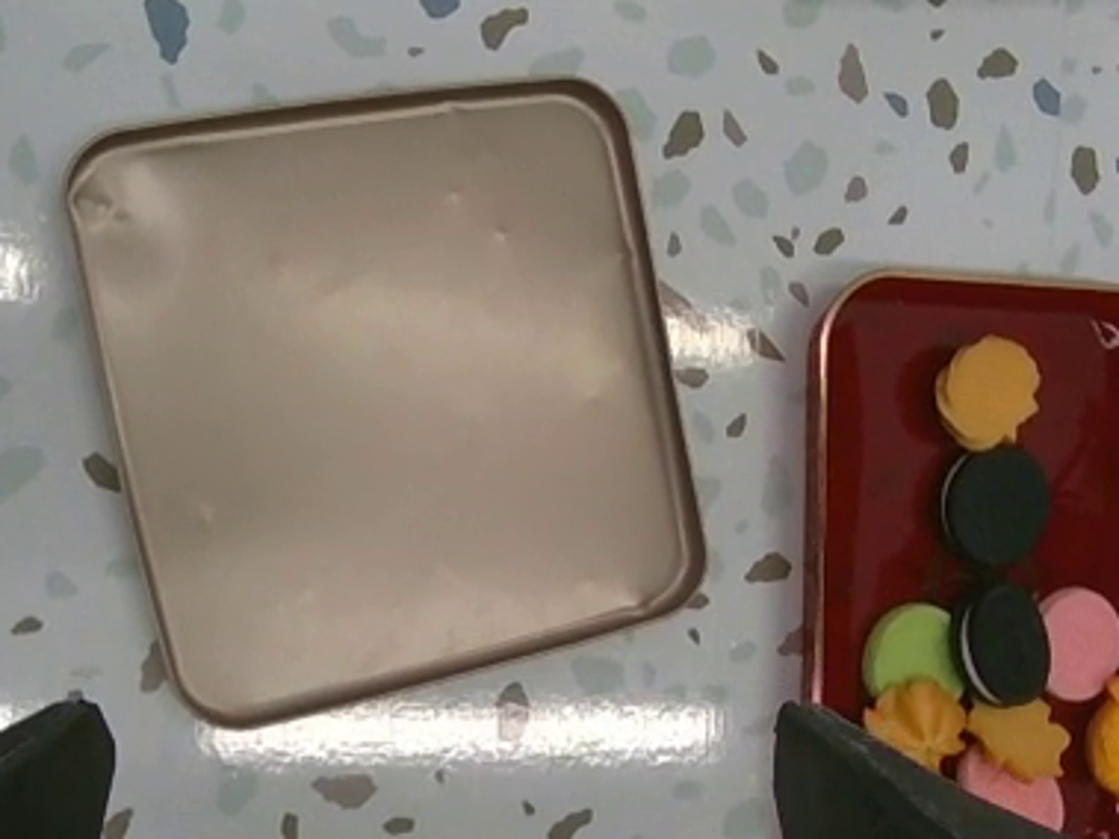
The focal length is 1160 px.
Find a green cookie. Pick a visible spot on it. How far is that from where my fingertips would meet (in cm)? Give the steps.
Where the fingertips would meet: pixel (436, 720), depth ≈ 14.8 cm
Green cookie: pixel (910, 645), depth ≈ 42.8 cm
Forward = object depth - fingertip depth = 42.8 - 14.8 = 28.0 cm
Right of the fingertips ≈ 16.1 cm
Down from the fingertips ≈ 1.9 cm
Straight-line distance = √(forward² + right² + down²) = √(28.0² + 16.1² + 1.9²) = 32.4 cm
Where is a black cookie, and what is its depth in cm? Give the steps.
Location: (1002, 645)
Edges: (1003, 586), (1003, 704)
Span in the image = 704 - 586 = 118 px
Real span ≈ 4.4 cm
Depth = focal length × real span / span in the image = 1160 × 4.4 / 118 = 43.3 cm
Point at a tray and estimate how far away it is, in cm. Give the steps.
Location: (405, 468)
Edges: (335, 104), (448, 672)
Span in the image = √((448 - 335)² + (672 - 104)²) = 579 px
Real span ≈ 18.7 cm
Depth = focal length × real span / span in the image = 1160 × 18.7 / 579 = 37.5 cm
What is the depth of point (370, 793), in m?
0.38
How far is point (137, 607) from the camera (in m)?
0.36
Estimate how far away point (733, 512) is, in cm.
41.6
